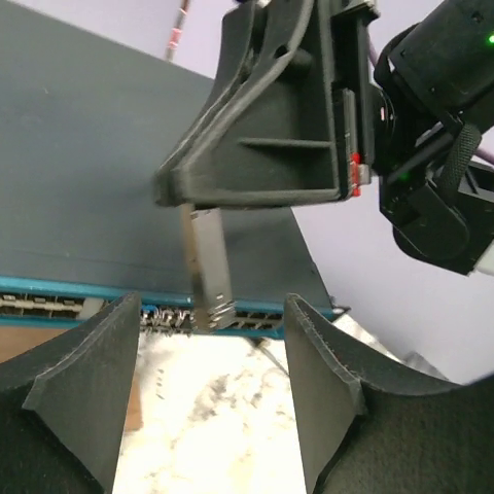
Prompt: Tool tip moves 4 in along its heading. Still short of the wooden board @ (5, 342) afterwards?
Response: yep

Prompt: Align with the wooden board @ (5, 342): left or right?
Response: left

